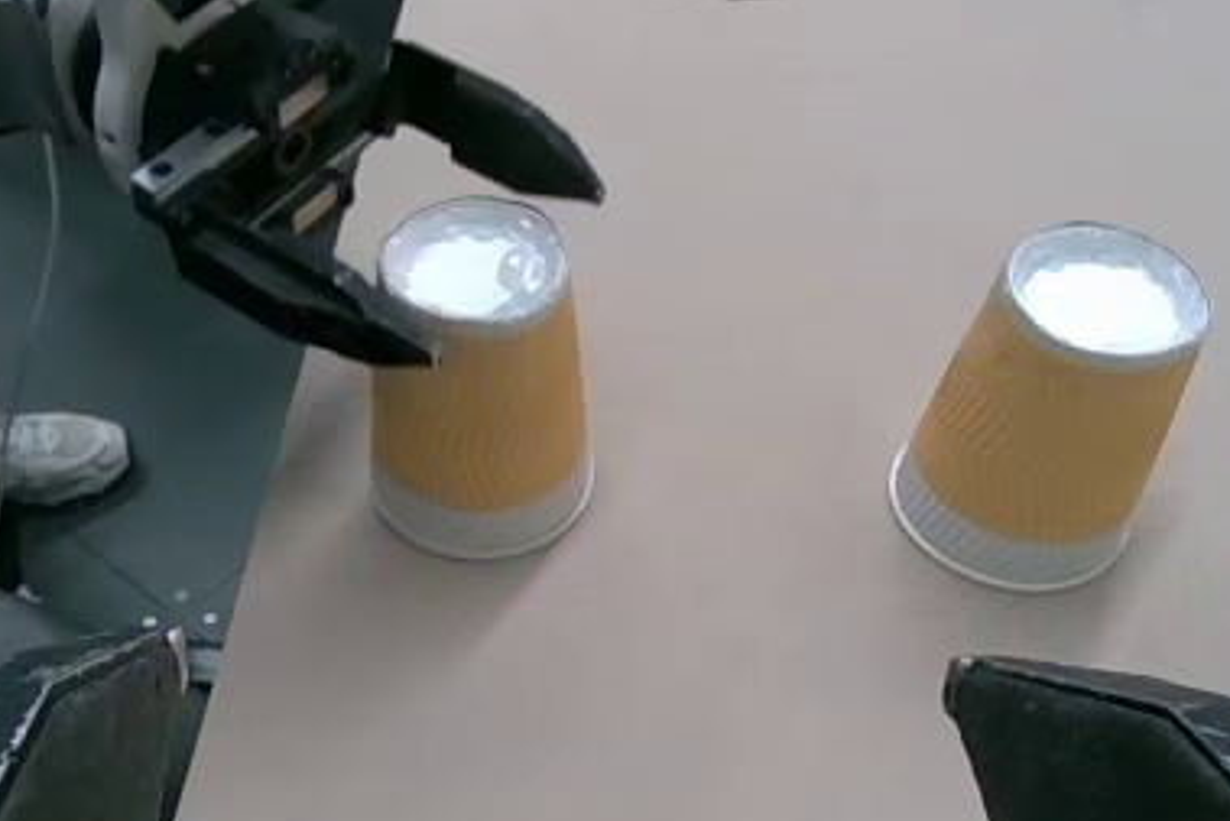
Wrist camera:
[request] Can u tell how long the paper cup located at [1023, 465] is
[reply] That's around 0.101 metres.
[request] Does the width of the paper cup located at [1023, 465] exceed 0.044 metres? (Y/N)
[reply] Y
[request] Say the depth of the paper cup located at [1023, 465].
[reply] It's about 0.347 metres away.
